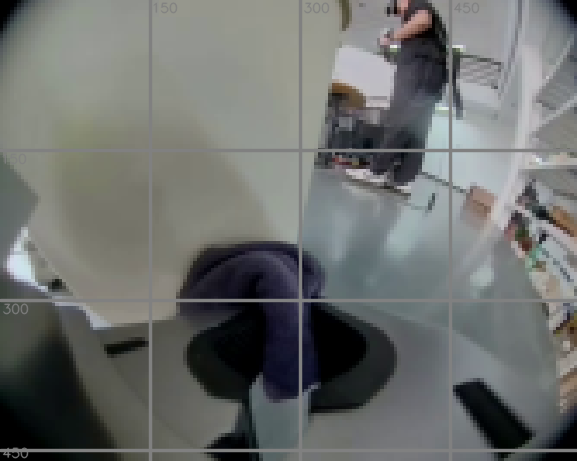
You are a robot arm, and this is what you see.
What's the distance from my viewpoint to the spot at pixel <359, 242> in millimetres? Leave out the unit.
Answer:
439
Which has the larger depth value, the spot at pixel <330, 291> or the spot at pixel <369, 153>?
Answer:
spot at pixel <369, 153>
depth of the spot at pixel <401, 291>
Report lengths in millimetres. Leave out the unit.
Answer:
286
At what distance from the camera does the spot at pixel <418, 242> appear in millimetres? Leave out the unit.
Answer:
462
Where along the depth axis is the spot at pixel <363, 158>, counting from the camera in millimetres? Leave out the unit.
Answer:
1614
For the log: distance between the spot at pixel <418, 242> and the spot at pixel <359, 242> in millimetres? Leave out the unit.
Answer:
267
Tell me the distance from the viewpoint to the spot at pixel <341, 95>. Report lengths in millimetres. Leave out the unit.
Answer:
1055
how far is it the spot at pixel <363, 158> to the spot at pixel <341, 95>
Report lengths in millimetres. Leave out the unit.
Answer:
794
